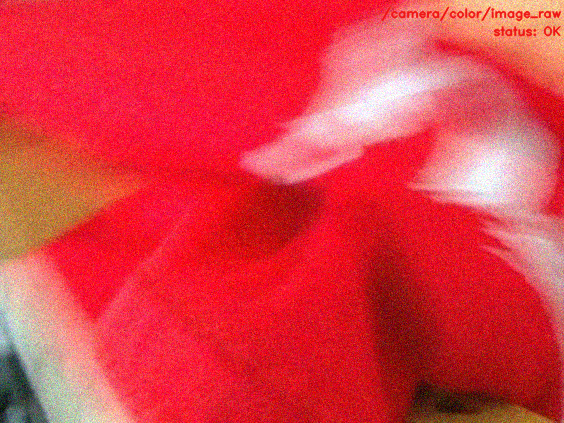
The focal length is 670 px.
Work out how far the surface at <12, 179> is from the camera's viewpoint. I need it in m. About 0.126 meters.
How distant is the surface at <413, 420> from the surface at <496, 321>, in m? About 0.015 meters.
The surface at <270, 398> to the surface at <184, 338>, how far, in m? About 0.011 meters.
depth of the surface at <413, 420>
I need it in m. About 0.077 meters.
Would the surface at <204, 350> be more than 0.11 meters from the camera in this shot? No.
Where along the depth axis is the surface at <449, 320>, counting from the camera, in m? About 0.078 meters.
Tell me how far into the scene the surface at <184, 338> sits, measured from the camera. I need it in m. About 0.068 meters.
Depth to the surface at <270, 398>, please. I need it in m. About 0.063 meters.
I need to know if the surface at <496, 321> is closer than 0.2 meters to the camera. Yes.
